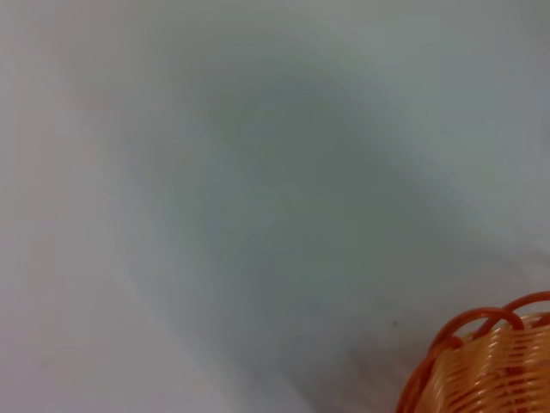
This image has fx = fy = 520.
Q: How far away does the spot at <480, 319> sit from the point where this was shot?
A. 976 mm B. 475 mm C. 231 mm
A: C.
Q: Report the depth value at the spot at <357, 283>.
A. 230 mm B. 360 mm
A: A.
Q: Depth comparison between the spot at <339, 366> and the spot at <427, 157>: which is farther?
A. the spot at <339, 366> B. the spot at <427, 157>
A: B.
Q: Distance, the spot at <376, 392> to the spot at <480, 319>?
A. 58 mm B. 126 mm C. 274 mm
A: A.
Q: Compute the depth of the spot at <436, 185> in camera coordinates.
A. 490 mm B. 258 mm
A: B.
Q: Find the depth of the spot at <376, 392>.
A. 140 mm B. 92 mm C. 324 mm D. 213 mm
A: D.
Q: Checking: how far is the spot at <136, 264> from my camera right now?
A. 387 mm B. 121 mm C. 692 mm D. 217 mm
A: D.
